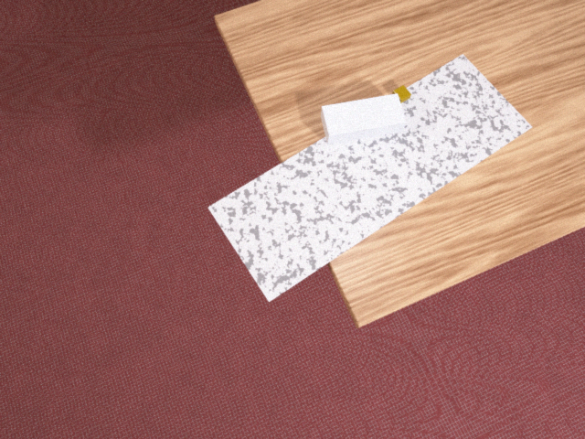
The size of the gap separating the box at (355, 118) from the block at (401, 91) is 10mm.
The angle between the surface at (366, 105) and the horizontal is 0 deg.
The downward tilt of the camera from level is 71 deg.
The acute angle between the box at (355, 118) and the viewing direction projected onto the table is 79 deg.
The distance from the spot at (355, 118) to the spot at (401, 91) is 125mm.
